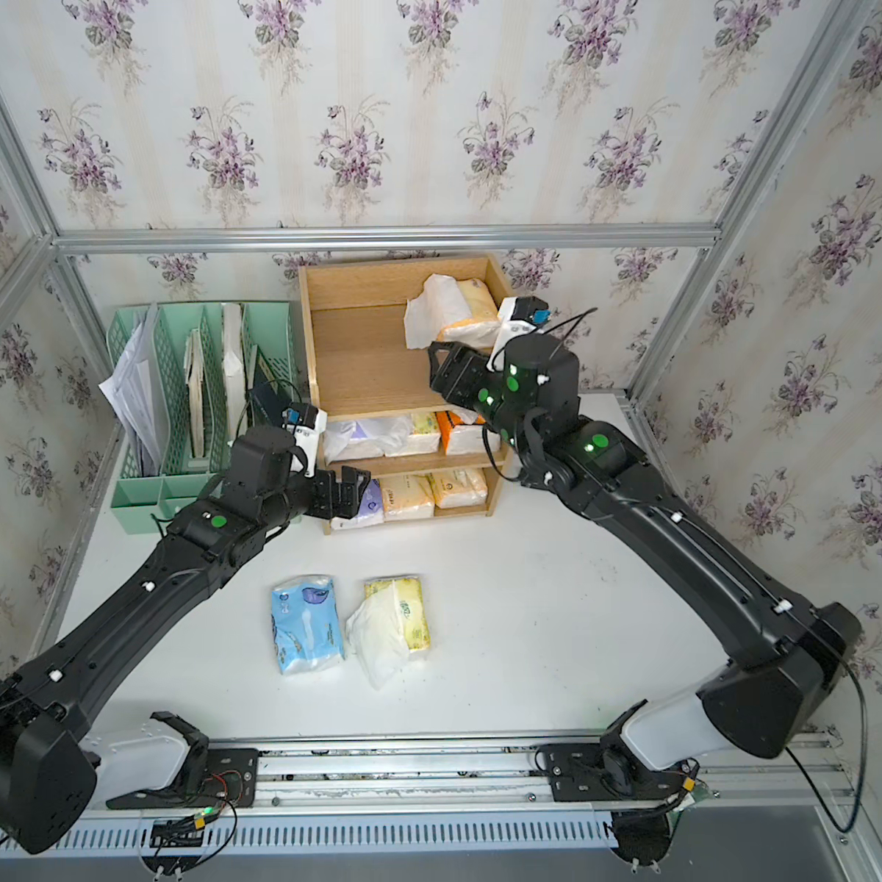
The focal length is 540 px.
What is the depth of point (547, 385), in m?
0.50
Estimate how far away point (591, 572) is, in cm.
96.3
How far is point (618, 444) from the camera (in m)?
0.51
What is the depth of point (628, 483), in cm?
48.8
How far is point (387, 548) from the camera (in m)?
0.99
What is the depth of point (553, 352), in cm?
51.1
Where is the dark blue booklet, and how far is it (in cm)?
(270, 408), 103.4 cm
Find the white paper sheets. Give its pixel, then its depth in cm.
(146, 420), 91.1 cm
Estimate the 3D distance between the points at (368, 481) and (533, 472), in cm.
27.8
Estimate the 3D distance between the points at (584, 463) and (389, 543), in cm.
54.5
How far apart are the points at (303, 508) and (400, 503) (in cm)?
31.3
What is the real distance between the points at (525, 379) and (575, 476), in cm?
10.3
